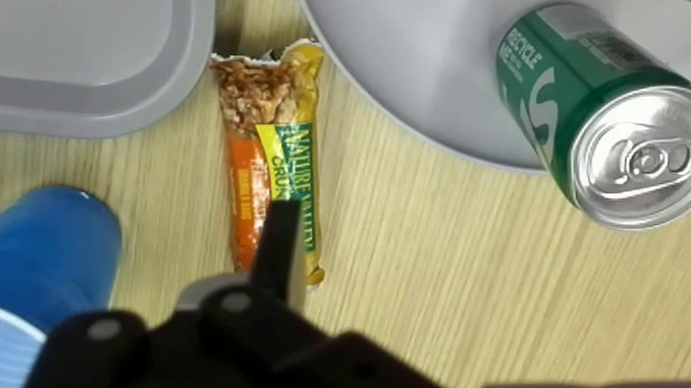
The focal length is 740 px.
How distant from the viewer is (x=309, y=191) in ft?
1.109

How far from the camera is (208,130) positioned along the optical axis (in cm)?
34.9

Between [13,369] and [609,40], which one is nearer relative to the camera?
[609,40]

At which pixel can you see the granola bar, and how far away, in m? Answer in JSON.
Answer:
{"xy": [269, 140], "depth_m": 0.322}

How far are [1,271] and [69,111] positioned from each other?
80mm

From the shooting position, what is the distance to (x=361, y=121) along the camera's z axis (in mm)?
350

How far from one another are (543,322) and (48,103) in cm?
27.5

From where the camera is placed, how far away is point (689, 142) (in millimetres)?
243

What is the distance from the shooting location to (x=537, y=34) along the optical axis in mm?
298

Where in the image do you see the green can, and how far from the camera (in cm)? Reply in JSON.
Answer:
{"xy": [602, 107], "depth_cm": 23.5}

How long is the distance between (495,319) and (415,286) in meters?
0.050

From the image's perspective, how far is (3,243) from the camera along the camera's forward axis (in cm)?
29.9

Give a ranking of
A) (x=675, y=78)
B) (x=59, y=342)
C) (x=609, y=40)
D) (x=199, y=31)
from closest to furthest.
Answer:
1. (x=59, y=342)
2. (x=675, y=78)
3. (x=609, y=40)
4. (x=199, y=31)

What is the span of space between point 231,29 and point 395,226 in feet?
0.419

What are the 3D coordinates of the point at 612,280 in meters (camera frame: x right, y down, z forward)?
(0.143, 0.046, 0.399)

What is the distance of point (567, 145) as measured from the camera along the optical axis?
0.245 metres

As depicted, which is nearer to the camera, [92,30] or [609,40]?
[609,40]

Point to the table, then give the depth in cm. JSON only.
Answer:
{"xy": [421, 270], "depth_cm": 39.1}

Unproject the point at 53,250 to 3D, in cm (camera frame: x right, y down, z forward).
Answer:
(-11.8, 2.2, 30.6)

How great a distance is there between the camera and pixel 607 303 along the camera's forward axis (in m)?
0.406
